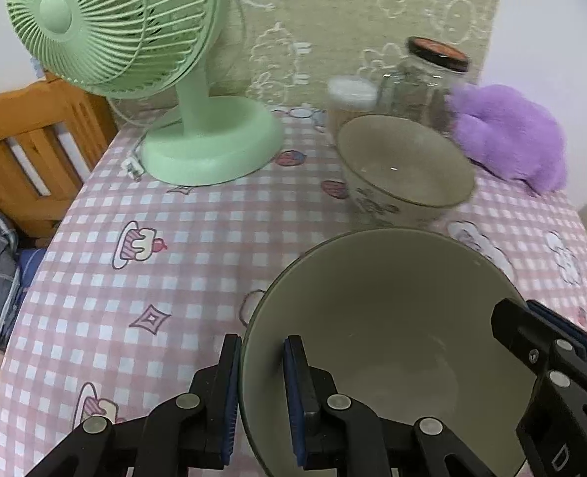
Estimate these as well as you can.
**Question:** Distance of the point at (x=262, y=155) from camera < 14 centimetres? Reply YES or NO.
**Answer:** NO.

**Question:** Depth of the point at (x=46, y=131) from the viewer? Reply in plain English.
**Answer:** Seen from the camera, the point at (x=46, y=131) lies at a depth of 38.8 centimetres.

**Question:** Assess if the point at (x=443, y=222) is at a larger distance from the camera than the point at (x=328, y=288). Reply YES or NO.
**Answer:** YES.

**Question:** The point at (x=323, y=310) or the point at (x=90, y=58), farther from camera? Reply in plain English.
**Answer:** Of the point at (x=323, y=310) and the point at (x=90, y=58), the one sitting further away is the point at (x=90, y=58).

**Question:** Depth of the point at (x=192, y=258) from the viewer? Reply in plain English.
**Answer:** From the lens, the point at (x=192, y=258) is about 24.4 centimetres away.

